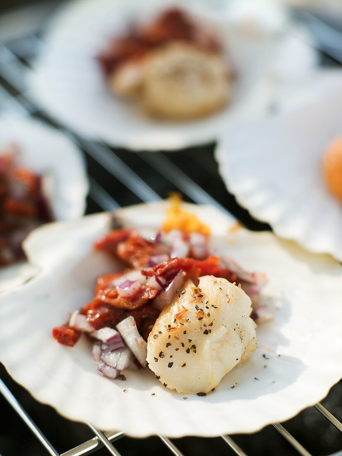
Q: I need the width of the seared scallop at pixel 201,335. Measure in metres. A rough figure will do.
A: It's about 0.04 m across.
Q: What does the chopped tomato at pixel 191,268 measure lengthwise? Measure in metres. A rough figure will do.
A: It's about 0.03 m long.
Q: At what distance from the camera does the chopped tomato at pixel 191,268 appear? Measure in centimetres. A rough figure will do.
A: The chopped tomato at pixel 191,268 sits about 24 cm away.
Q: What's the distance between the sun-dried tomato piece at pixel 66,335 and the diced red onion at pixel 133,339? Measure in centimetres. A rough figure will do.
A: About 2 cm, straight-line.
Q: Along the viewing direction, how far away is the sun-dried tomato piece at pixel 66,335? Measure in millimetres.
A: I'd say 240 mm.
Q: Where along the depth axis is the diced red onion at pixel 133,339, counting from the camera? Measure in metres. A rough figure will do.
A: I'd say 0.24 m.
